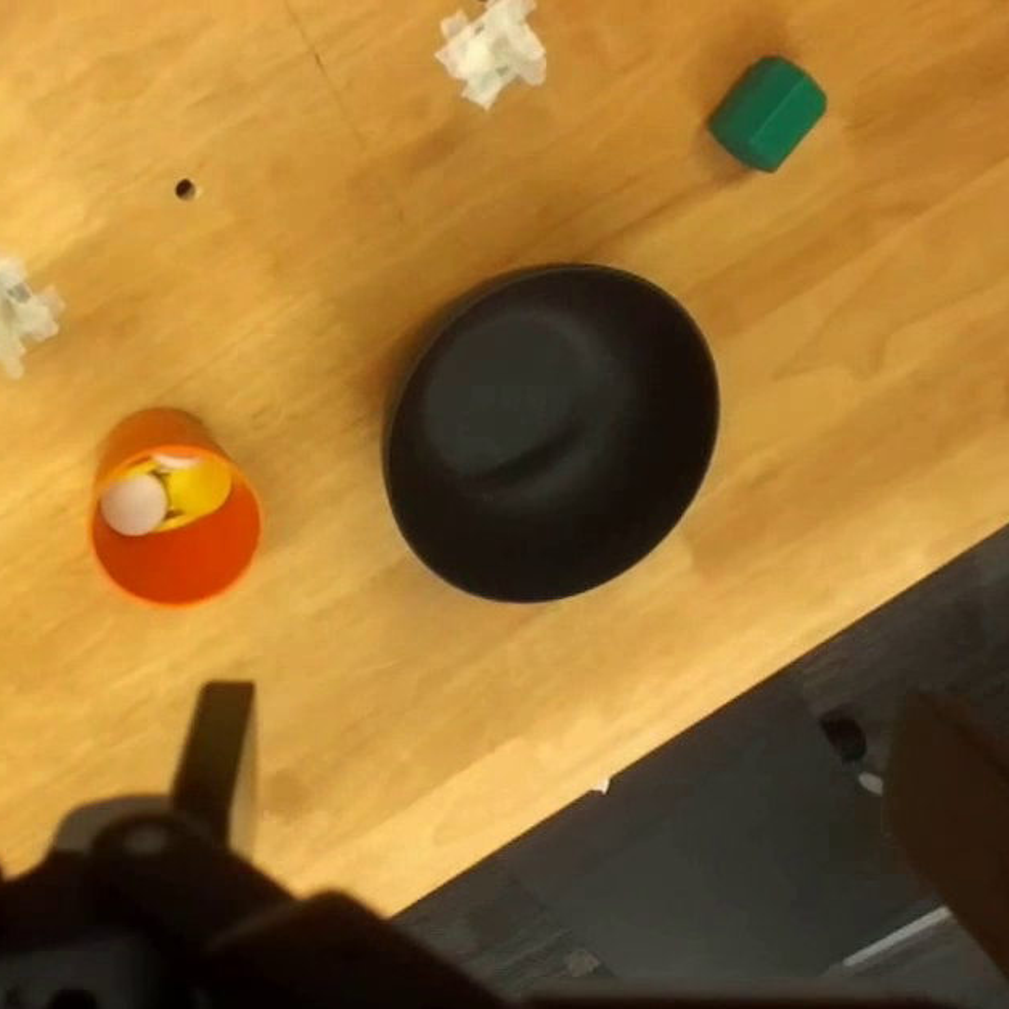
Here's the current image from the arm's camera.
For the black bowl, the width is 153 mm.
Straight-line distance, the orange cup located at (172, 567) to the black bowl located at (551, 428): 218 mm.
